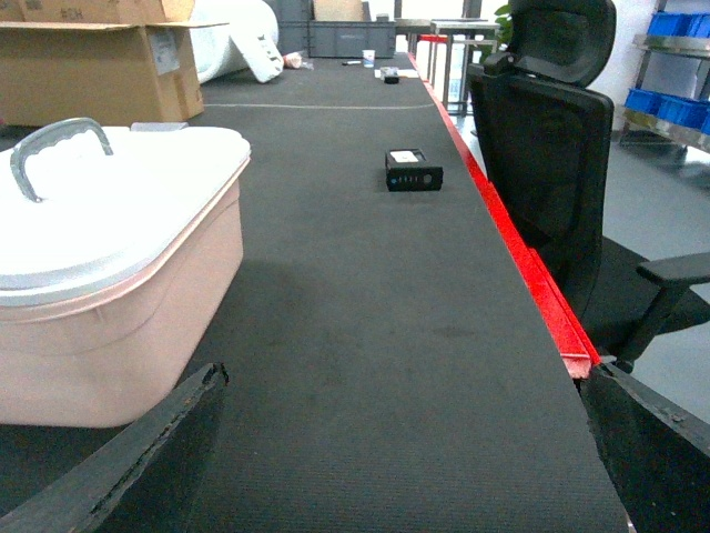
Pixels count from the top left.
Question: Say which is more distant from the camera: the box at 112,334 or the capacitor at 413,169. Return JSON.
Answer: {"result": "capacitor"}

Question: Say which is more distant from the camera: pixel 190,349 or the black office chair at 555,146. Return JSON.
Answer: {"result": "black office chair at 555,146"}

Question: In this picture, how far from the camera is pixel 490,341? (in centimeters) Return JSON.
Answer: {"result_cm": 44.3}

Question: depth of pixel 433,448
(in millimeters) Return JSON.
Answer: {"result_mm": 340}

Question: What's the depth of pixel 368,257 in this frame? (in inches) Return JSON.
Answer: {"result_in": 23.2}

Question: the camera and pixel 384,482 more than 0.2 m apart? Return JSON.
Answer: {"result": true}

